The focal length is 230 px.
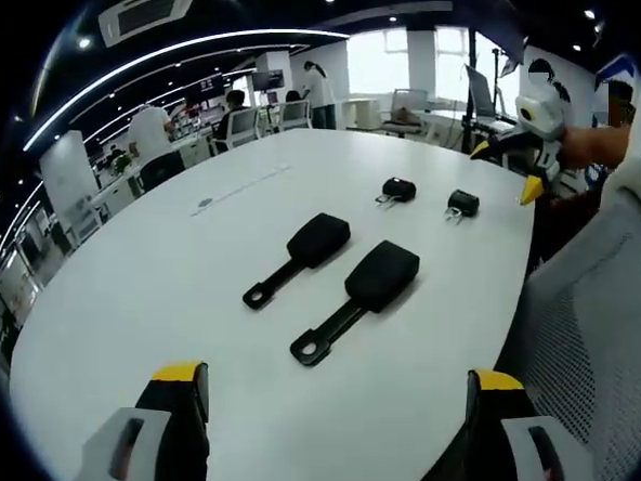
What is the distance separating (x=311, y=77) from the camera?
2816mm

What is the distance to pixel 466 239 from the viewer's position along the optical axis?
0.28 metres

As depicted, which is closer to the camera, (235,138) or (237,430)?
(237,430)

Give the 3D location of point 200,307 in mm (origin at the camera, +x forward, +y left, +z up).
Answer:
(236, 142, -75)

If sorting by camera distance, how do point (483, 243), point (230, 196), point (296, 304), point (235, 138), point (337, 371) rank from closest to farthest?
point (337, 371) < point (296, 304) < point (483, 243) < point (230, 196) < point (235, 138)

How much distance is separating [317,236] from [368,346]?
14.4cm

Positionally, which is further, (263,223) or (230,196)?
(230,196)

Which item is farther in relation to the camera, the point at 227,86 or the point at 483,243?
the point at 227,86

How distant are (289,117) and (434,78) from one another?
2.71 meters

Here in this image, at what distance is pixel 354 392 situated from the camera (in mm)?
150

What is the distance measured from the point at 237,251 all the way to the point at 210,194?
11.27 inches

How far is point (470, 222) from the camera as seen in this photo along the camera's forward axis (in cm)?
31.2

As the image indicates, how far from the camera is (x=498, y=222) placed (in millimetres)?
306

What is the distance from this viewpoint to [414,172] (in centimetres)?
48.1

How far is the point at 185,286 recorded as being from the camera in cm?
26.4

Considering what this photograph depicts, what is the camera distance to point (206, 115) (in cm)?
340.0

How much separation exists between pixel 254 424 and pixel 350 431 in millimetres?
74

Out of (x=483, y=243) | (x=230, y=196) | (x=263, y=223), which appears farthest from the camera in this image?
(x=230, y=196)

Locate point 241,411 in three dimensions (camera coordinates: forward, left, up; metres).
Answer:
(0.140, 0.067, -0.135)

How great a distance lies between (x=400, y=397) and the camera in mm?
141

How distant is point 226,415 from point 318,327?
0.12 metres

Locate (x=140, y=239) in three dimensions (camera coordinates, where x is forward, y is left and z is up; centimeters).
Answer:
(40.2, 41.0, 1.1)

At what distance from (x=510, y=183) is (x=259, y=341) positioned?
2.131 ft
